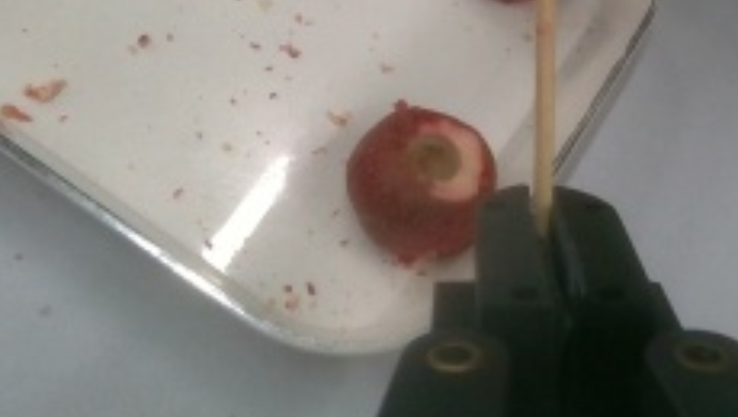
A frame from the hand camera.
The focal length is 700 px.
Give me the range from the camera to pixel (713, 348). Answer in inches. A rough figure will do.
approximately 3 inches
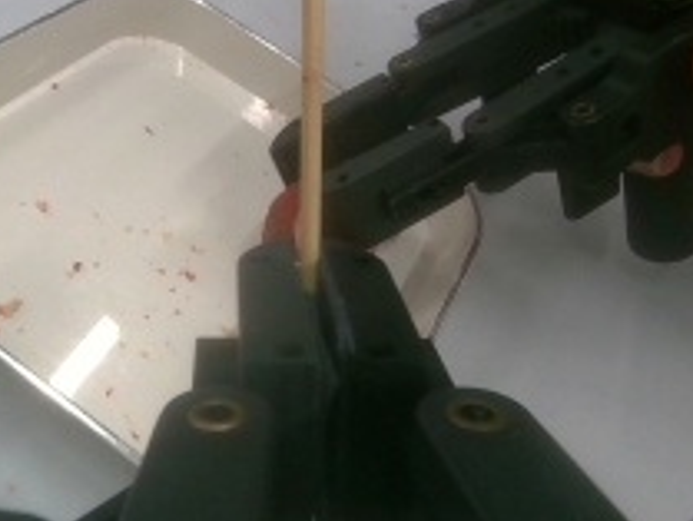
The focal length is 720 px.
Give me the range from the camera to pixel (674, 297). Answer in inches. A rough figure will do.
approximately 12 inches
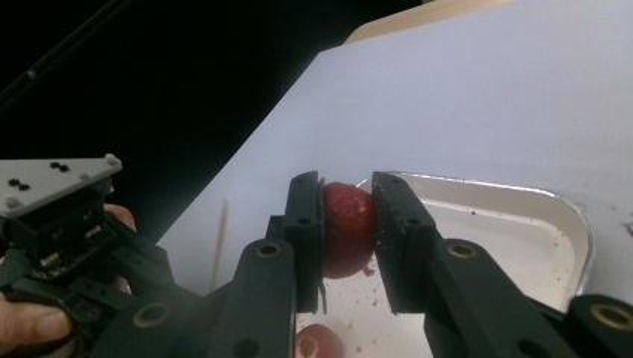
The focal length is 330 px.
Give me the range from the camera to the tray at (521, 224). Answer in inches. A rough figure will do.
approximately 7 inches
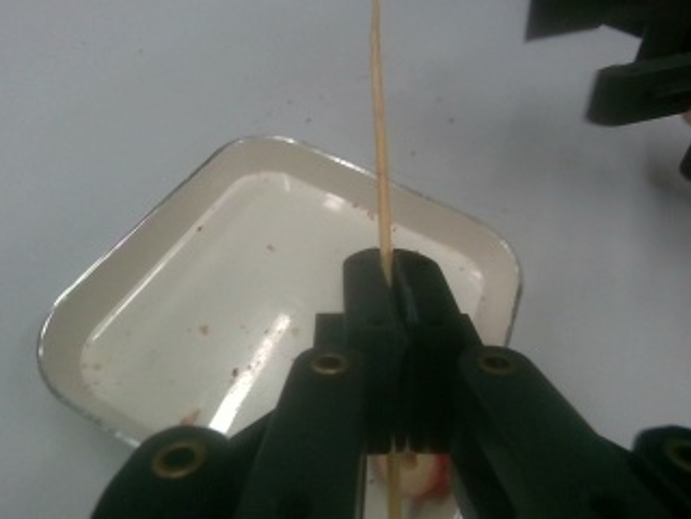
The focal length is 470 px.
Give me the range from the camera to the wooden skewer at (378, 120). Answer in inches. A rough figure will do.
approximately 11 inches
